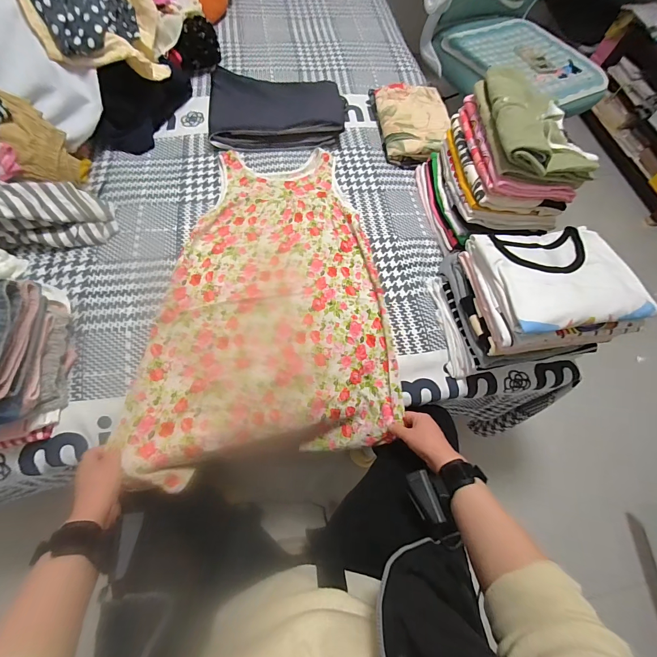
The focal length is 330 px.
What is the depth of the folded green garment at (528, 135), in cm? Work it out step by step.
Opposite edges: (487, 70), (576, 189)
Physical size ≈ 27.6 cm
Size in pixels = √((576 − 487)² + (189 − 70)²) = 149 px
Depth = focal length × physical size / size in pixels = 330 × 27.6 / 149 = 61.1 cm
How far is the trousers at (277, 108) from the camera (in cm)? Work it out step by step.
Opposite edges: (208, 106), (346, 120)
Physical size ≈ 36.9 cm
Size in pixels = √((346 − 208)² + (120 − 106)²) = 139 px
Depth = focal length × physical size / size in pixels = 330 × 36.9 / 139 = 87.6 cm
